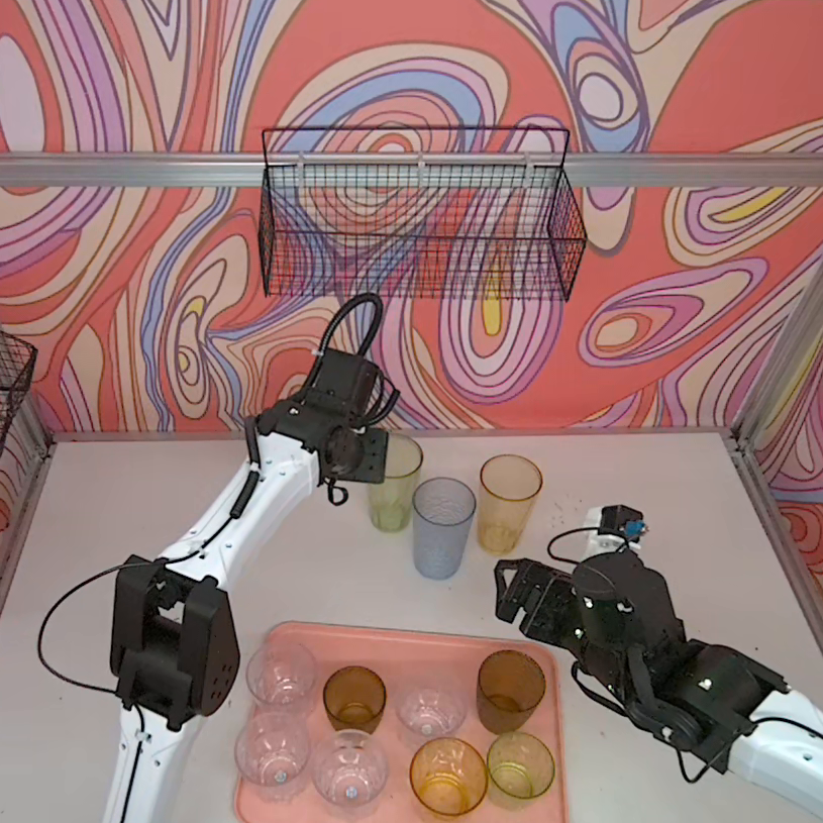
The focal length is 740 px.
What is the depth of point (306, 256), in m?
1.032
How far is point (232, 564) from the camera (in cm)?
61.3
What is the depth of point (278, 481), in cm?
66.4
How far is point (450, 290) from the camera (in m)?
1.075
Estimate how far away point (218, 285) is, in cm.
106.4
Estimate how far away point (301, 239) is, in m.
1.015
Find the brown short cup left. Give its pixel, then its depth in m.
(354, 693), 0.872 m
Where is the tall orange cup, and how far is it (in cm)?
(509, 484), 98.9 cm
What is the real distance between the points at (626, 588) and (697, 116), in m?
0.660
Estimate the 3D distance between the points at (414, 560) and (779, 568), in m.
0.528
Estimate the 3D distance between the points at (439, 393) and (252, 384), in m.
0.306
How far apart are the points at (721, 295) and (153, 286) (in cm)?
82.4
